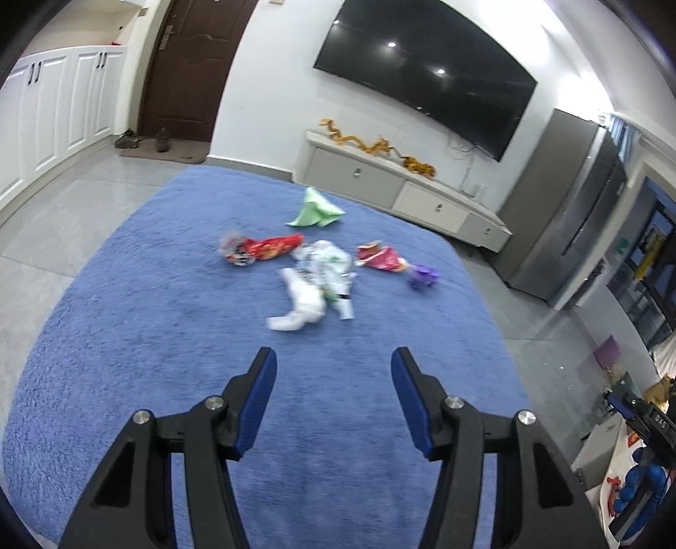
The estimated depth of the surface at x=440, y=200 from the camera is 63 in.
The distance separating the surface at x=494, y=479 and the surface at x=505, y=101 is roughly 87 in.
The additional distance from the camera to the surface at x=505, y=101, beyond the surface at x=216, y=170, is 32 in.
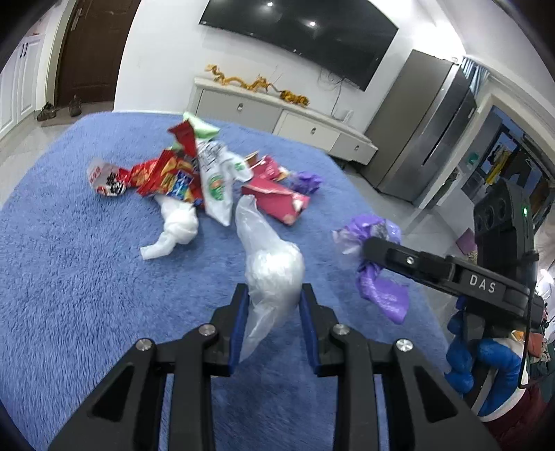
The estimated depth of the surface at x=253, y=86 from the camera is 50 in.
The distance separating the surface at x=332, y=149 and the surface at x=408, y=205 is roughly 53 in.
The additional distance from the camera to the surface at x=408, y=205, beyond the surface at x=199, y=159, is 84 in.
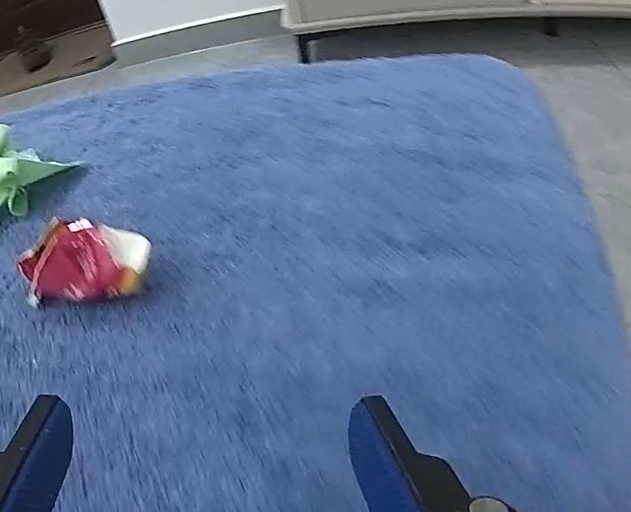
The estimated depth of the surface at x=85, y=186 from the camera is 12 in.
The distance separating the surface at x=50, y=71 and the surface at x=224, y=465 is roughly 83 in.
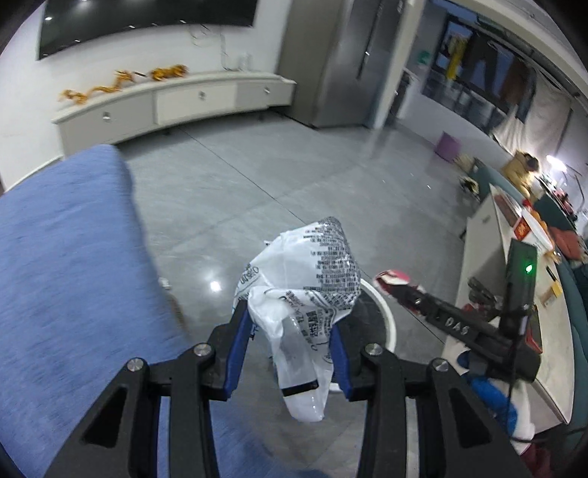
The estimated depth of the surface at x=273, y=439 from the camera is 16 in.
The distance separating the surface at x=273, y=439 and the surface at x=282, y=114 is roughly 90 in.
